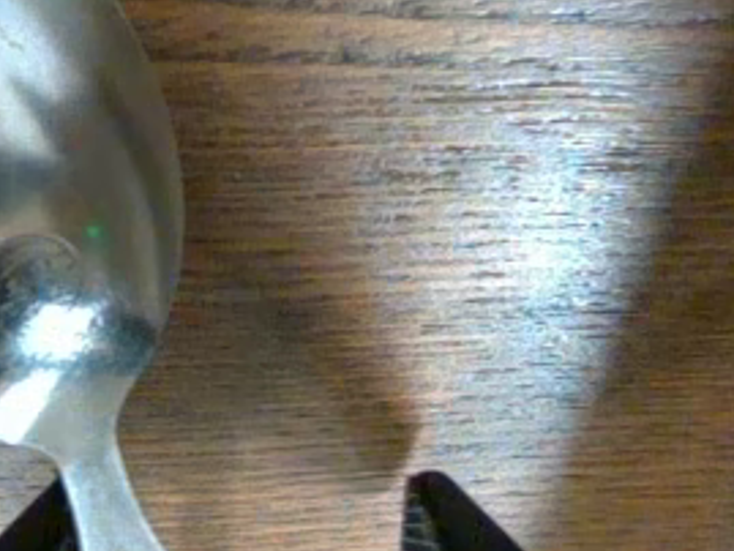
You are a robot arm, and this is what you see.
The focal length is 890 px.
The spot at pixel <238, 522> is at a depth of ten centimetres.
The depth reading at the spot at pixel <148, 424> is nine centimetres.
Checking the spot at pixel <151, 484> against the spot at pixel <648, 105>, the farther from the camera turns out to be the spot at pixel <151, 484>.
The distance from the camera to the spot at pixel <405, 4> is seven centimetres.
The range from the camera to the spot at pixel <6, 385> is seven centimetres.
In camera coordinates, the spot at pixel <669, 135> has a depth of eight centimetres.
